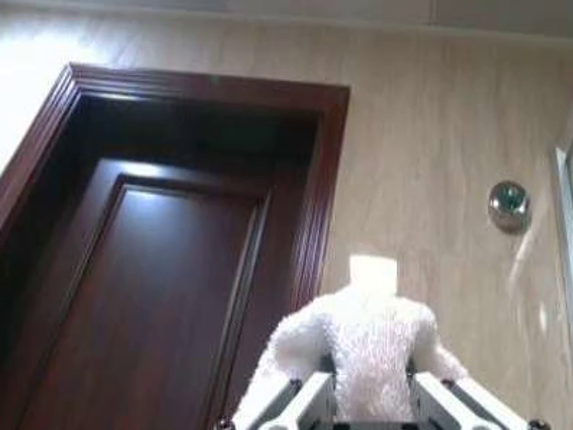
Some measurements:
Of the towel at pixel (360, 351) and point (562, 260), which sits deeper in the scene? Point (562, 260).
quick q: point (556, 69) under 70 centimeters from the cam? No
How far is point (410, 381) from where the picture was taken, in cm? 18.6 centimeters from the camera.
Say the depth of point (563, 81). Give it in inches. It's roughly 47.1 inches from the lens.
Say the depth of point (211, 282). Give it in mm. It's 1161 millimeters away.
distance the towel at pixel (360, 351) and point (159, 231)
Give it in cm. Roughly 112.6 centimeters in a straight line.
